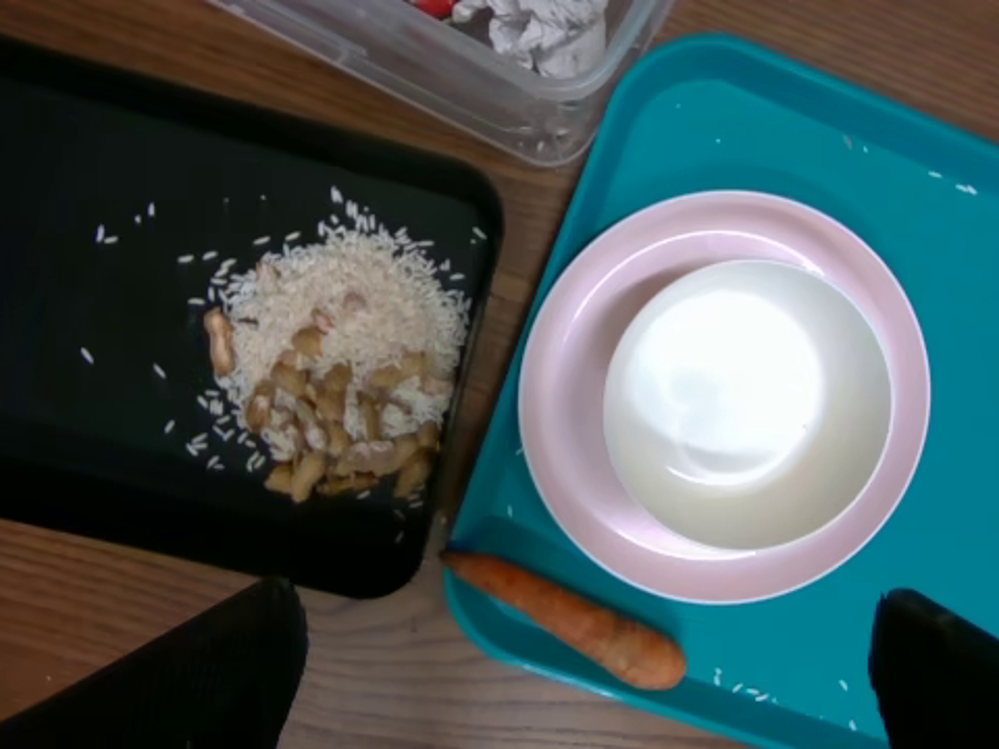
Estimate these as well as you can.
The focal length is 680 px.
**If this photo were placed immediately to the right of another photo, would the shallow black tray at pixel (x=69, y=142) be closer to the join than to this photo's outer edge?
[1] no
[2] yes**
2

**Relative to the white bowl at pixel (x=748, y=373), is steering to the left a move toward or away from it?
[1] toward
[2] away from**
2

